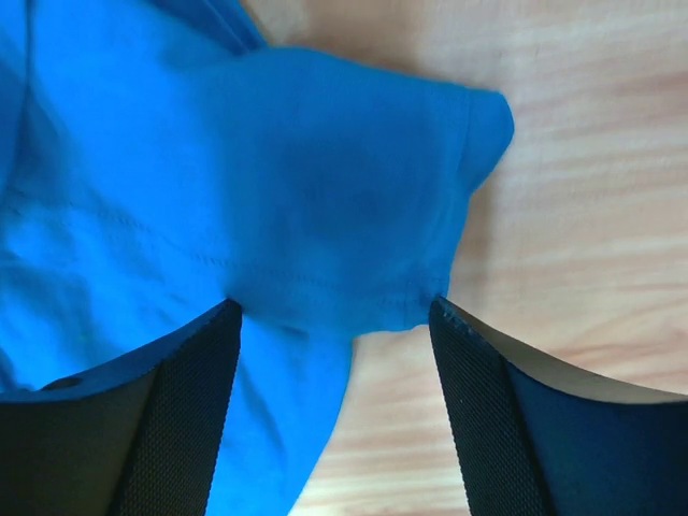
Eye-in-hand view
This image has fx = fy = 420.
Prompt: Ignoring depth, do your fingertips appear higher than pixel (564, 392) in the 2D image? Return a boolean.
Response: True

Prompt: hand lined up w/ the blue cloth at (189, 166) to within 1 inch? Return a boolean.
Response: False

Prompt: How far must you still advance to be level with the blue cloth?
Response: 0.8 inches

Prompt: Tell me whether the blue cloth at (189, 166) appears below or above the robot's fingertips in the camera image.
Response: Above

